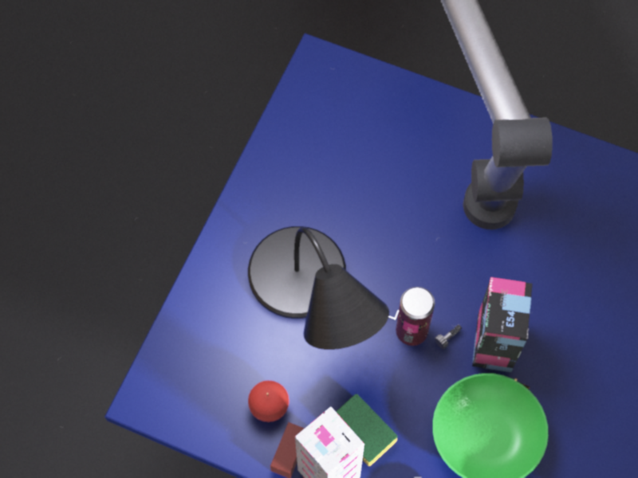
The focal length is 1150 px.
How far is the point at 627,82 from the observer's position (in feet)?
9.179

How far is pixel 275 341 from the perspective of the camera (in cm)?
188.1

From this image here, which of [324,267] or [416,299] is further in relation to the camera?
[416,299]

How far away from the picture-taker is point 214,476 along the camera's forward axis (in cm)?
240.8

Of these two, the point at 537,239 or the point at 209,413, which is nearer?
the point at 209,413

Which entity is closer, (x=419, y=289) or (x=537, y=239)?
(x=419, y=289)

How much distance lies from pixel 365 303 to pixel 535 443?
1.229 ft

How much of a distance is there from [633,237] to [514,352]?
34.6 centimetres

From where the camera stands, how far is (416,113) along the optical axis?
2.056 metres

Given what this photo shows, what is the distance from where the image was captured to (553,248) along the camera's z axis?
194.7cm

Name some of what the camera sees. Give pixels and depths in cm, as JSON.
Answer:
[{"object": "can", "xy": [415, 315], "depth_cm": 175.6}, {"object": "box", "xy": [286, 452], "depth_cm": 176.8}]

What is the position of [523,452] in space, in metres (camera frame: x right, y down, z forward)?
(0.317, 0.331, 1.790)

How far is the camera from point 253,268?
6.280 feet

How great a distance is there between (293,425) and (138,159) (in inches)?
43.86

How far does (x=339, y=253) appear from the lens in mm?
1925

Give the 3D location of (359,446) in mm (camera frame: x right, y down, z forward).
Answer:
(56, 288, 1599)

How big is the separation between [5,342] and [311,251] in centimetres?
92.9

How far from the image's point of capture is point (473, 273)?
1928 millimetres
